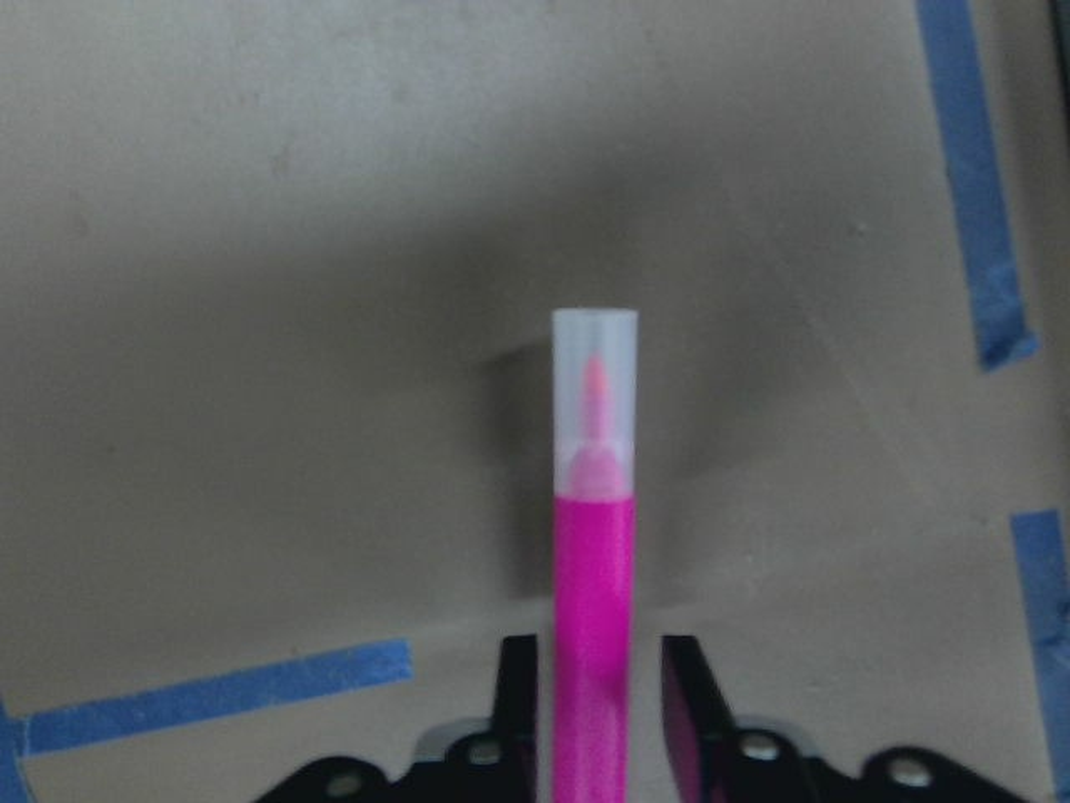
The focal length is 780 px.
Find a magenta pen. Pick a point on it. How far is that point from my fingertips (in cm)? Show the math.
Where the fingertips would meet: at (599, 682), depth: about 16.0 cm
Magenta pen: at (592, 338), depth: about 15.0 cm
Ahead = object depth - fingertip depth = 15.0 - 16.0 = -1.0 cm
Right of the fingertips: about -0.2 cm
Down from the fingertips: about -7.0 cm
Total distance = sqrt(ahead^2 + right^2 + down^2) = sqrt((-1.0)^2 + (-0.2)^2 + (-7.0)^2) = 7.1 cm
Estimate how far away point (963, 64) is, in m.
0.151
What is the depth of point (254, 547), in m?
0.172
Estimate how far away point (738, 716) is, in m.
0.169
